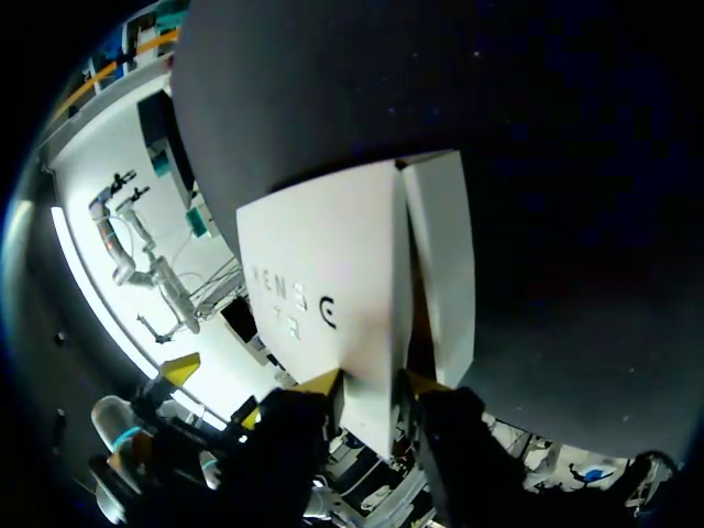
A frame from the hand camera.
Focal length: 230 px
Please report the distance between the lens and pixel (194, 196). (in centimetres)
Roughly 153.3 cm.
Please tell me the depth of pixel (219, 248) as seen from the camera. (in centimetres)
Pixel (219, 248) sits about 252.5 cm away.
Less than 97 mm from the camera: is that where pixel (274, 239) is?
No
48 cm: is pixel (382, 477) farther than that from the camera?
Yes
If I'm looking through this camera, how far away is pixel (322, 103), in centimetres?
It's about 10.1 cm away.
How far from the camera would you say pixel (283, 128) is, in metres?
That's 0.135 m.
